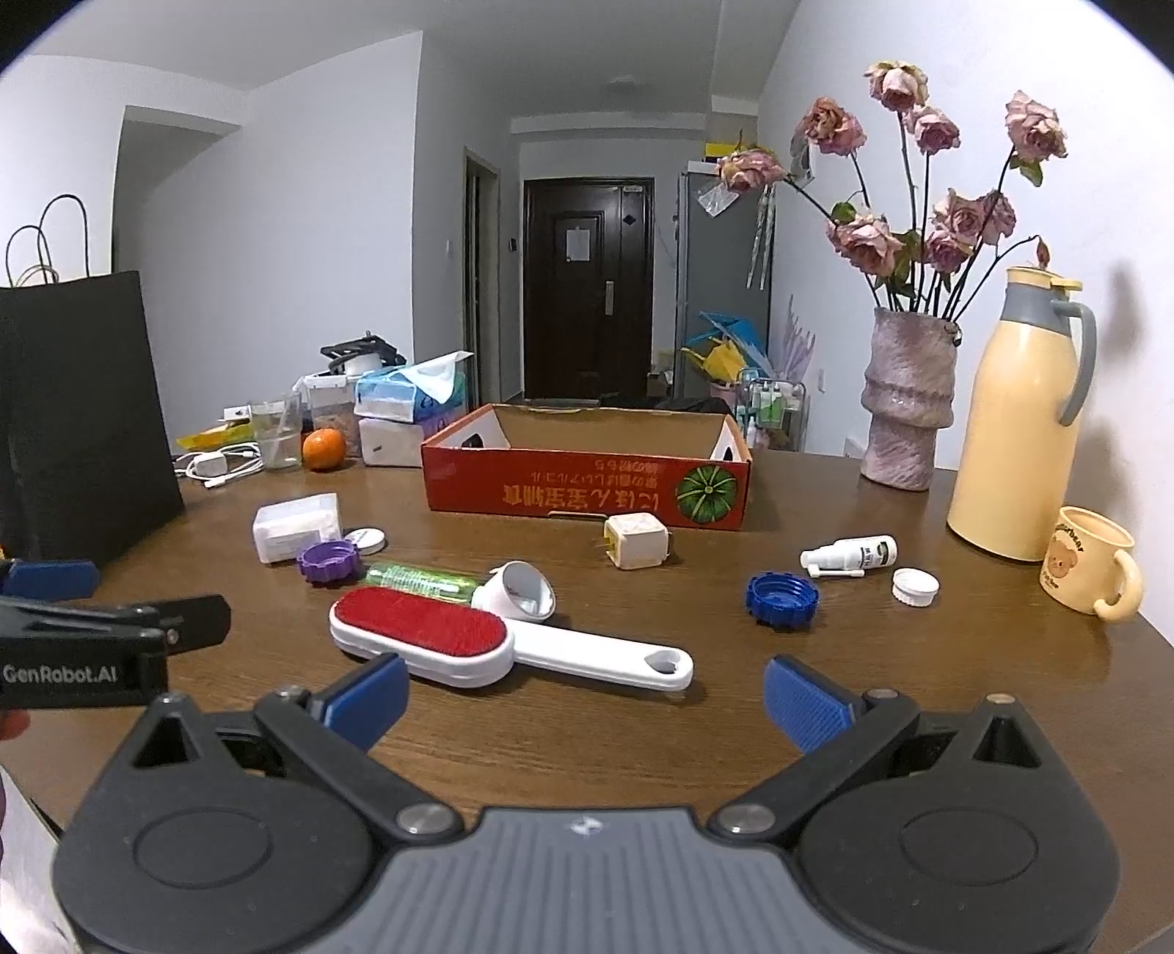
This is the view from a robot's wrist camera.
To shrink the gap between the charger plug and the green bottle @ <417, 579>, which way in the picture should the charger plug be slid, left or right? left
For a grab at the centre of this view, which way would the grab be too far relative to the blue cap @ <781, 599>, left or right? left
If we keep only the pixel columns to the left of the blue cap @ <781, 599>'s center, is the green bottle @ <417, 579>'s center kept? yes
